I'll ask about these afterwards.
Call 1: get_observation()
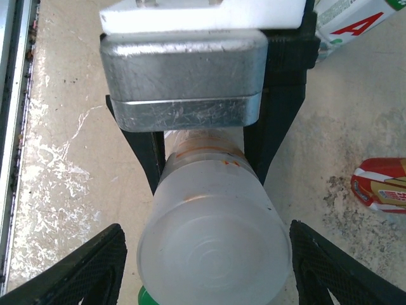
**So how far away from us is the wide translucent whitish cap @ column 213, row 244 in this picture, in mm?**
About 78 mm

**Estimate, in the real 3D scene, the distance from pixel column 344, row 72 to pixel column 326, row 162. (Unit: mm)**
About 144 mm

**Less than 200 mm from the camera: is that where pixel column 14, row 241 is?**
No

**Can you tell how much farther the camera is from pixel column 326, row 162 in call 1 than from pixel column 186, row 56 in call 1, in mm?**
About 295 mm

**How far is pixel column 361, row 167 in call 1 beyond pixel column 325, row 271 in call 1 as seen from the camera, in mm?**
About 288 mm

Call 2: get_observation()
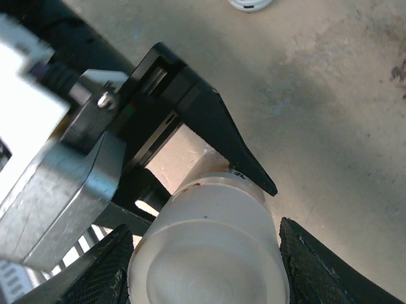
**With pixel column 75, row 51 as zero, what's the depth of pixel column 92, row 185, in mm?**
About -61 mm

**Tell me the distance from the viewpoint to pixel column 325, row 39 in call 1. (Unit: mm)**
About 299 mm

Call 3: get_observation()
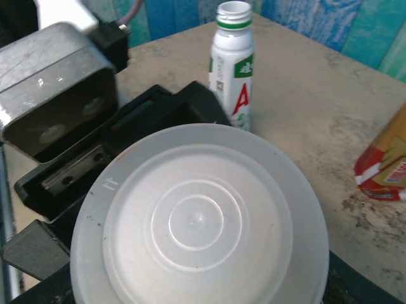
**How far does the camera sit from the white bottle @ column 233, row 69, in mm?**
About 300 mm

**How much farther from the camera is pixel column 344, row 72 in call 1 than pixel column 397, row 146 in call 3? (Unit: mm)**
109 mm

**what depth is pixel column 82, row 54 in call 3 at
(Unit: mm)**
About 81 mm

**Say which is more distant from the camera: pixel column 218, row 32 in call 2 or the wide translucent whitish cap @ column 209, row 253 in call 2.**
Pixel column 218, row 32 in call 2

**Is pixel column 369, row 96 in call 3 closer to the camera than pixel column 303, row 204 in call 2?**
No

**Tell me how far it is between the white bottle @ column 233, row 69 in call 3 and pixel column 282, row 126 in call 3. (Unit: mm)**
About 172 mm

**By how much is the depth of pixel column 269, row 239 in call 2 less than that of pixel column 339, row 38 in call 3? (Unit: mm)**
502 mm

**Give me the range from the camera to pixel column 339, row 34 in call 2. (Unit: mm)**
About 296 mm

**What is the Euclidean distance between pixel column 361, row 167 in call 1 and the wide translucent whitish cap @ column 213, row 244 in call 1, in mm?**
About 358 mm

